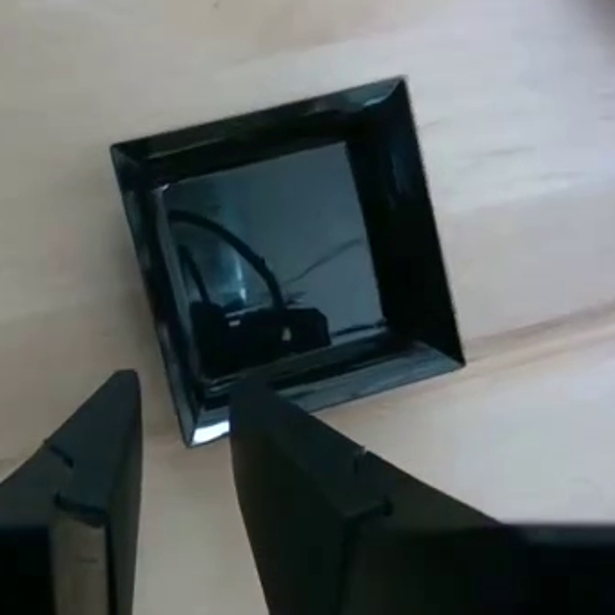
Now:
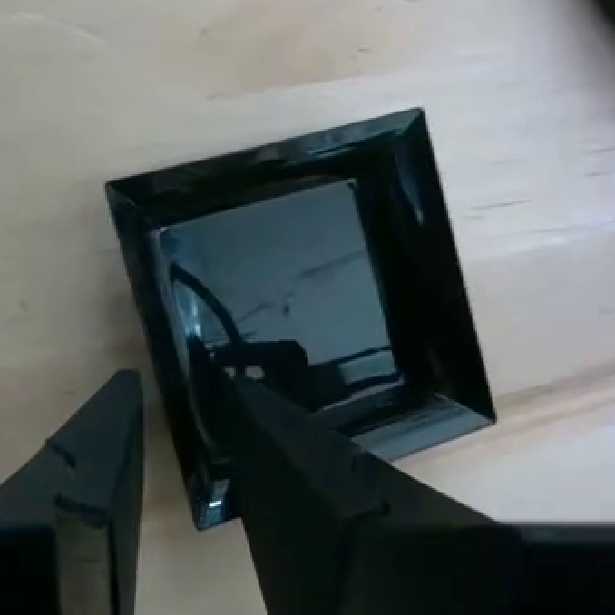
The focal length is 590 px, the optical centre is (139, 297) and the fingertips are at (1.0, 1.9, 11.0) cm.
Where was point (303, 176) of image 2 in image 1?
[299, 137]
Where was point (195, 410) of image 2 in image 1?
[192, 352]
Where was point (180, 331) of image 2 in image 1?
[179, 282]
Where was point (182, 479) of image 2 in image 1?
[174, 411]
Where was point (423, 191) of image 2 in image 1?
[404, 155]
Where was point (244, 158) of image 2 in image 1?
[239, 122]
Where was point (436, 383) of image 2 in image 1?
[414, 331]
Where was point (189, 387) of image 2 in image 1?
[187, 334]
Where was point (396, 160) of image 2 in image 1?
[382, 124]
